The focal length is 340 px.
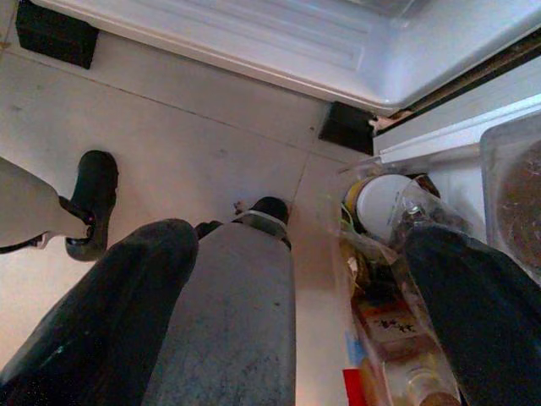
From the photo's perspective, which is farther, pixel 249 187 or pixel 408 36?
pixel 249 187

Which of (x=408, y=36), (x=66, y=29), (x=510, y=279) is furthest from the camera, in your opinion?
(x=66, y=29)

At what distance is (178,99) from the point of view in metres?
0.588

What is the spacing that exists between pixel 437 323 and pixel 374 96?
1.595 ft

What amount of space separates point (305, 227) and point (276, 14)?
35.0cm

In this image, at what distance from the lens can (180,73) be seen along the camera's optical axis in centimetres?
57.7

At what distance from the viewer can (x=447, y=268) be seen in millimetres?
83

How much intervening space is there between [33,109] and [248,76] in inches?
14.95

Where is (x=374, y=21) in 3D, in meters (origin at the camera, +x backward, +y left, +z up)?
(-0.498, -0.152, 0.257)

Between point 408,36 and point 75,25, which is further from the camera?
point 75,25

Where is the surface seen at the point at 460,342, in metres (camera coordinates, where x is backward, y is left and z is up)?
(-0.078, -0.043, -0.033)

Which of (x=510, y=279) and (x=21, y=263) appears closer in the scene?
(x=510, y=279)

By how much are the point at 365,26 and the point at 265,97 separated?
186 millimetres

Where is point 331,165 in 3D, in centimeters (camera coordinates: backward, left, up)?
(-60.4, -10.7, 5.8)

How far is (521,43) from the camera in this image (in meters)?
0.244

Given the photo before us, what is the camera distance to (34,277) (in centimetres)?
62.3

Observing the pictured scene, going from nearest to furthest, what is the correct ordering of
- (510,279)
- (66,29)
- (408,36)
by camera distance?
(510,279)
(408,36)
(66,29)

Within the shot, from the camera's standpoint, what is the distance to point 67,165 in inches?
23.97

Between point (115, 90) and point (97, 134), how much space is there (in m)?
0.083

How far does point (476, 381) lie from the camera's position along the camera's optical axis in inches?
2.87

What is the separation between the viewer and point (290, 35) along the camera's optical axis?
0.515 metres

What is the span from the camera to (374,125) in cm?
56.8

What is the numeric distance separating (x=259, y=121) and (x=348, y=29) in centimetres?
19.8
